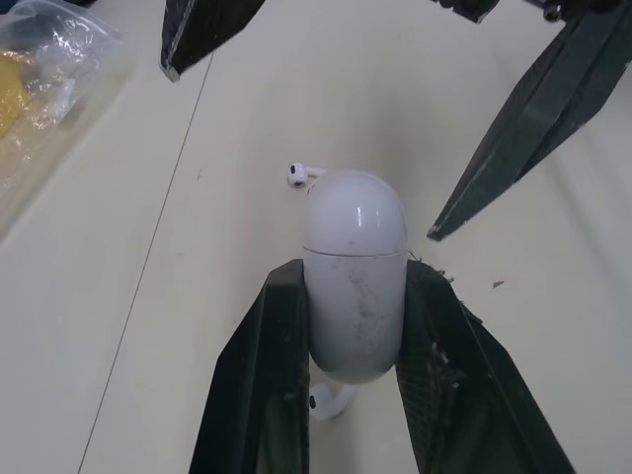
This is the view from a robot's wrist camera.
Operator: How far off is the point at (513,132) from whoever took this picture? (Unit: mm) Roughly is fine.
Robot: roughly 86 millimetres
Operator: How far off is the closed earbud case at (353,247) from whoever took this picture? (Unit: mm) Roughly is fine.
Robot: roughly 73 millimetres
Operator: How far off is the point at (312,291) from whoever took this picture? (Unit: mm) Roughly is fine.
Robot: roughly 77 millimetres
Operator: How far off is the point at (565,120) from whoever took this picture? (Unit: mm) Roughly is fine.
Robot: roughly 87 millimetres
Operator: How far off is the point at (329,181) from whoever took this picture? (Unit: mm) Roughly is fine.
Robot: roughly 82 millimetres
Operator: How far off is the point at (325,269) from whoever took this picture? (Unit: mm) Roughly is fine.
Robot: roughly 75 millimetres
